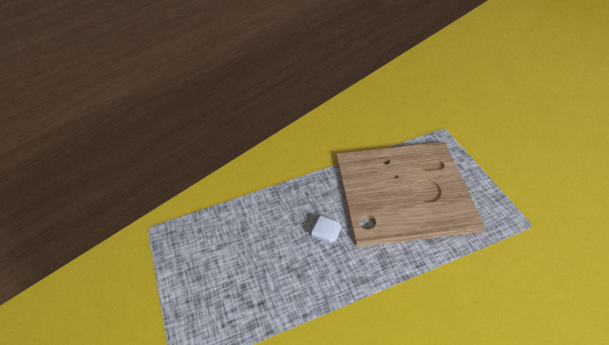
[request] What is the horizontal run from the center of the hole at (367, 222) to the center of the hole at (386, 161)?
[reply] 121 millimetres
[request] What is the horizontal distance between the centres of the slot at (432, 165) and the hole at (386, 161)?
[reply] 72 millimetres
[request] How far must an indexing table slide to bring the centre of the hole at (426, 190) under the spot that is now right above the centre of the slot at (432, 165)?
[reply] 52 millimetres
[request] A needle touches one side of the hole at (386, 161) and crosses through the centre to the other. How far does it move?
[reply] 12 millimetres
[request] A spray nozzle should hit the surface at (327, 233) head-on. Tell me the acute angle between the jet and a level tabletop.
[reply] 89 degrees
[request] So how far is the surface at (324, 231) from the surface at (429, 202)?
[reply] 164 millimetres
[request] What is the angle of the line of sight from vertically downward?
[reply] 39 degrees
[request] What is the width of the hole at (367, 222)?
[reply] 25 millimetres
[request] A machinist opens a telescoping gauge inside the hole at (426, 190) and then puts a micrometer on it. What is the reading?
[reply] 43 millimetres
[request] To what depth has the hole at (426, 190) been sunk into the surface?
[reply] 4 millimetres
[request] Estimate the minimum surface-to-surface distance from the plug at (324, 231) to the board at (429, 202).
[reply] 16 millimetres
